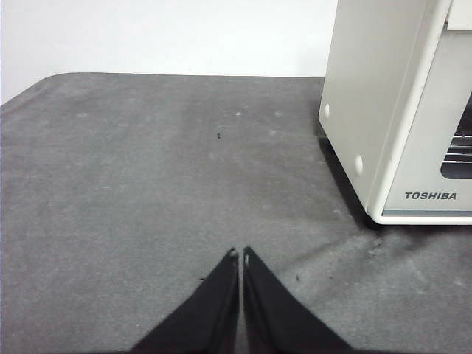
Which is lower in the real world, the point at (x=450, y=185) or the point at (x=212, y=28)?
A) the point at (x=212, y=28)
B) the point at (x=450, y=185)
B)
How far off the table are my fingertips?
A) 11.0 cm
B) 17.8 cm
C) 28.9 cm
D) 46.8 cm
A)
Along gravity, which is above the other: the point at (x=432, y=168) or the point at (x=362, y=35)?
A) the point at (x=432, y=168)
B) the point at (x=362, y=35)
B)
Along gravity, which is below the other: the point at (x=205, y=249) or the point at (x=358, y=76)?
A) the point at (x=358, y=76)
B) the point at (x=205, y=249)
B)
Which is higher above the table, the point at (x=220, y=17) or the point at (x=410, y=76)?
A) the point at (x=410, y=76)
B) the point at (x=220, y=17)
A)
